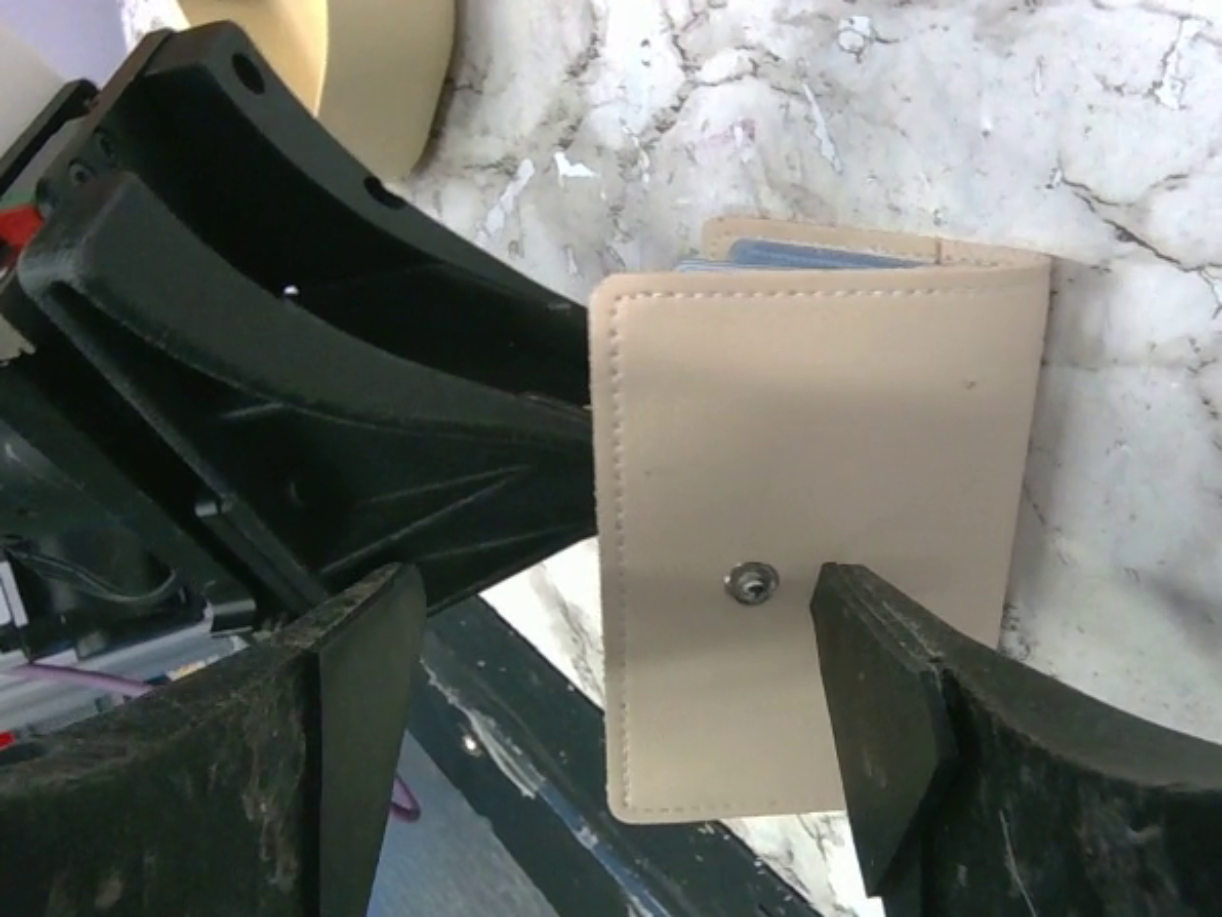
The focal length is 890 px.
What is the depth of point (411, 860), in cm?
53.0
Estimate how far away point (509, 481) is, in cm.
17.7
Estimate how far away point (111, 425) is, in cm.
14.7
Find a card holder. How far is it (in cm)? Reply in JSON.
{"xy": [817, 392], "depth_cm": 14.5}
